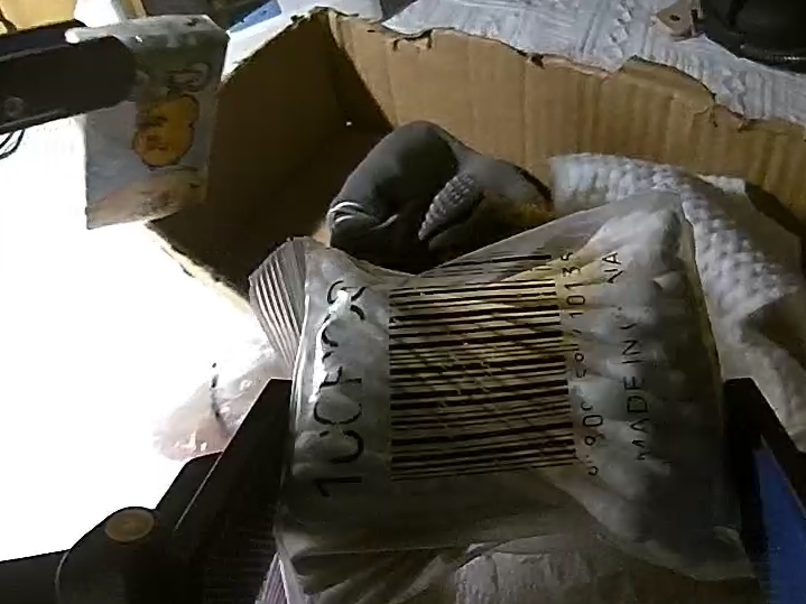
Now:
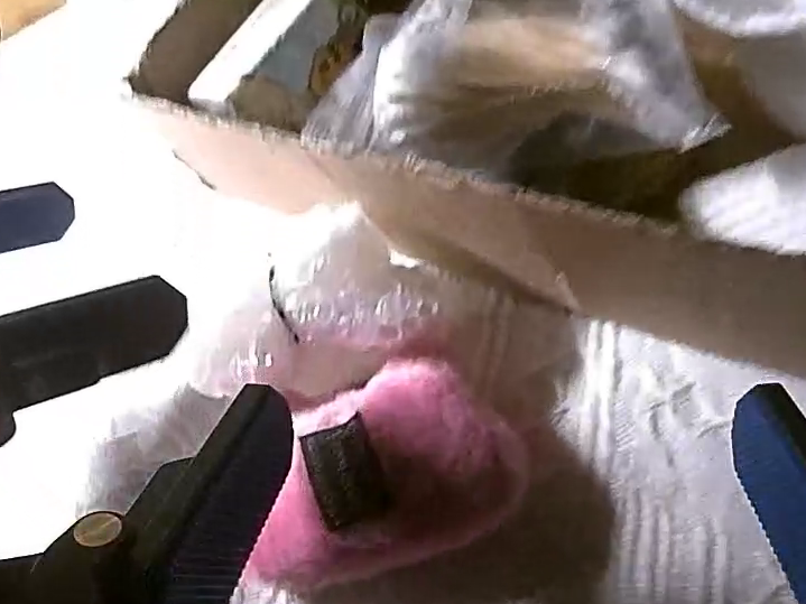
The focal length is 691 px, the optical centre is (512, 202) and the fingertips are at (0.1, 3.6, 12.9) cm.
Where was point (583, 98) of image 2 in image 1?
[463, 298]
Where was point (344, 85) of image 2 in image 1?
[285, 251]
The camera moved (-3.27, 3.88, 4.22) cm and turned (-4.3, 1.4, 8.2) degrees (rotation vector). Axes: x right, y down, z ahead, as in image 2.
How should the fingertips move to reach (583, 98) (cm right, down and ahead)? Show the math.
In image 1: (463, 298)
Lens distortion: small
Without the rotation = (463, 298) rotated by (4.3, -1.4, -8.2) degrees = (457, 253)
Disparity in y = 253 - 98 = 155 px
Pixels from centre = 253 - 202 = 51 px
Depth = (focal length * move down - pixels from centre * move ahead) / disparity = (691 * 3.88 - 51 * 4.22) / 155 = (2681.08 - 215.22) / 155 = 2465.86 / 155 = 15.9 cm
Right of the camera = (x - centre x) * depth / focal length = (583 - 512) * 15.9 / 691 = 1.6 cm
Down from the camera = (y - centre y) * depth / focal length = (98 - 202) * 15.9 / 691 = -2.4 cm
Offset = (right, down, depth) - fingertips = (1.6, -2.4, 15.9) - (0.1, 3.6, 12.9) = (1.5, -6.0, 3.0) cm
Would closing now pinch that exact spot? no
